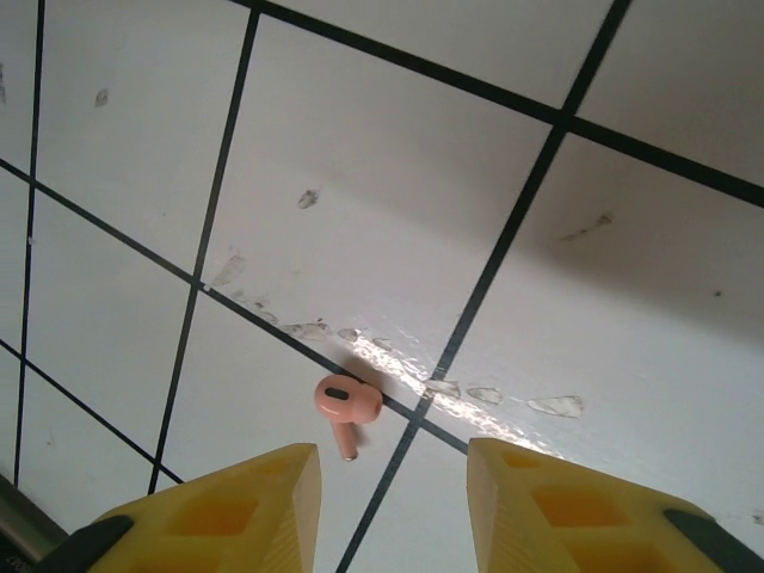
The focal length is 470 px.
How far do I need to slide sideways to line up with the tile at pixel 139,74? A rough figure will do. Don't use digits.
Nine centimetres left
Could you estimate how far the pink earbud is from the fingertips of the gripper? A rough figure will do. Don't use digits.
Six centimetres
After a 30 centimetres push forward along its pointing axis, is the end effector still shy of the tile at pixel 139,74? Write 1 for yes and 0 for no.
0
